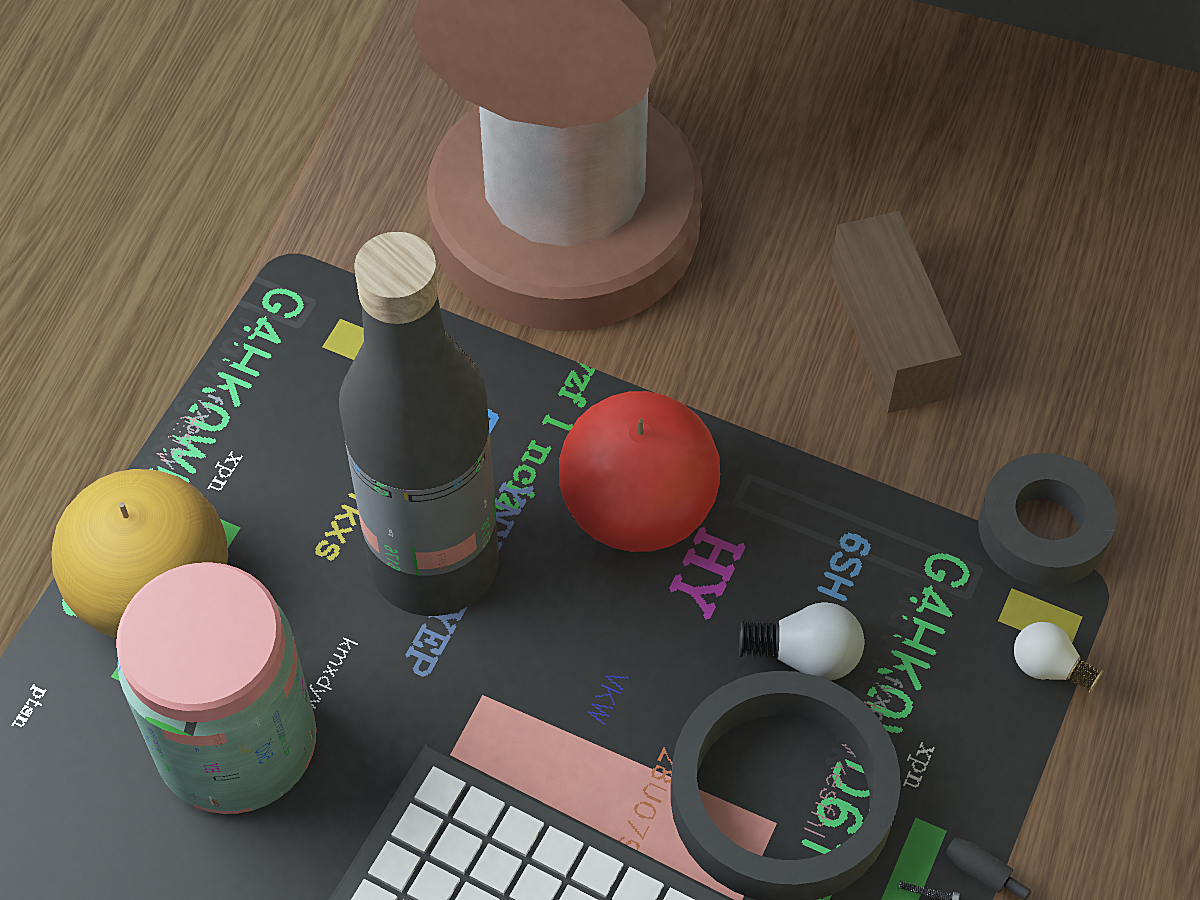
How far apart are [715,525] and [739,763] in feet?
0.39

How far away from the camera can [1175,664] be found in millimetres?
985

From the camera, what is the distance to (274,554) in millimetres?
1012

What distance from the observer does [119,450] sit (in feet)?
6.45

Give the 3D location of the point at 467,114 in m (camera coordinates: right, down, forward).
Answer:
(-0.066, -0.168, 1.101)

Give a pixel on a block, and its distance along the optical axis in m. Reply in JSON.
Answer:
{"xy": [894, 312], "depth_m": 1.036}

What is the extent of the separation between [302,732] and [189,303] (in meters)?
1.18

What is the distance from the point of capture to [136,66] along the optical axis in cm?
219.3

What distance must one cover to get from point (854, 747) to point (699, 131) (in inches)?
13.86

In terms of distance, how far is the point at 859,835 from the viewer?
91.7cm

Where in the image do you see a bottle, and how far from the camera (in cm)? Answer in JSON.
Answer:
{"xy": [417, 438], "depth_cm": 87.0}

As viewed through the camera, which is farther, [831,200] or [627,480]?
[831,200]

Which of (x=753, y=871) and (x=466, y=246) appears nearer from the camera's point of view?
(x=753, y=871)

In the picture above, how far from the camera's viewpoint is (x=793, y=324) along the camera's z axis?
107.8 centimetres

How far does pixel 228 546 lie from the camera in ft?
3.33

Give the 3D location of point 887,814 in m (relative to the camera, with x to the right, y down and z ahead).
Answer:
(0.121, 0.153, 0.922)

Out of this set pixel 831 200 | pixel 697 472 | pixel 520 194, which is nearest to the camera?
pixel 697 472

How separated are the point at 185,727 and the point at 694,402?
310 mm

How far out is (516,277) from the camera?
1.05 m
